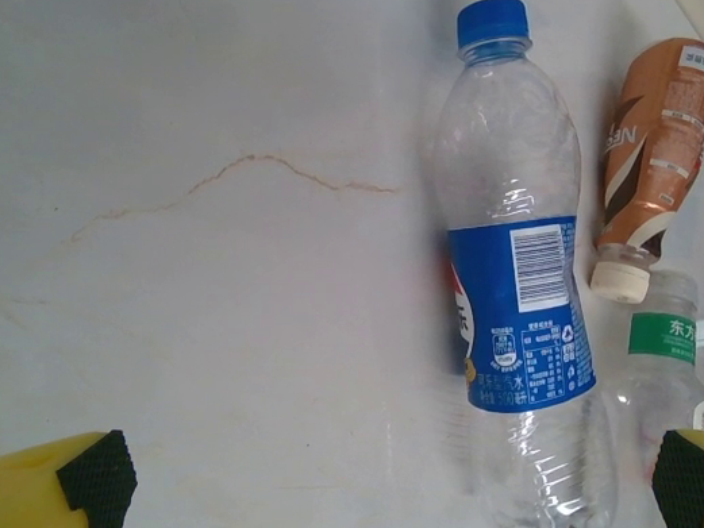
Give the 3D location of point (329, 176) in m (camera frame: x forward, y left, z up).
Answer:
(0.208, 0.009, 0.034)

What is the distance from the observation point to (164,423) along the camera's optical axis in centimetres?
16.7

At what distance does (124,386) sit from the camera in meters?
0.161

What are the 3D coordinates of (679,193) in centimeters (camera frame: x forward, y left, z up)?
(30.7, -19.7, 4.2)

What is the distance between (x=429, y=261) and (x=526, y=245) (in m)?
0.049

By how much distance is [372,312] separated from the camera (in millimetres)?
219

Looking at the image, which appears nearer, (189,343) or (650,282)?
(189,343)

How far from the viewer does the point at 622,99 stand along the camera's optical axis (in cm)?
33.4

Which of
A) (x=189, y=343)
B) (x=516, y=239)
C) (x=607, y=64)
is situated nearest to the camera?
(x=189, y=343)

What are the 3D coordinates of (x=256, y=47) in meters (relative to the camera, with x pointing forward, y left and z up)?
(0.190, 0.034, 0.077)

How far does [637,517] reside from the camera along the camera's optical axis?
0.354 metres

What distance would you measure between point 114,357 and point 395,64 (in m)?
0.162

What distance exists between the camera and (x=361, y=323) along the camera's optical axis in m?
0.215

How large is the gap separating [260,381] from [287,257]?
0.148ft

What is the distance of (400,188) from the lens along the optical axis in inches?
9.08

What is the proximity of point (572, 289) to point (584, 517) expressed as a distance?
3.77 inches

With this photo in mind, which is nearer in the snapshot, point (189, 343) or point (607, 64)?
point (189, 343)

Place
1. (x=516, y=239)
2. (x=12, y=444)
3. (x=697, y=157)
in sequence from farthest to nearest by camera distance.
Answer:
1. (x=697, y=157)
2. (x=516, y=239)
3. (x=12, y=444)

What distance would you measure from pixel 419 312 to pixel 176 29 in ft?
0.474

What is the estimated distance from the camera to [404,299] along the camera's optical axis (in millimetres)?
230

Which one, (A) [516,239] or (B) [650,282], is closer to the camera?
(A) [516,239]

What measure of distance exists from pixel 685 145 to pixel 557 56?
9.3 centimetres

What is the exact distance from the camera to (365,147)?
0.721 ft
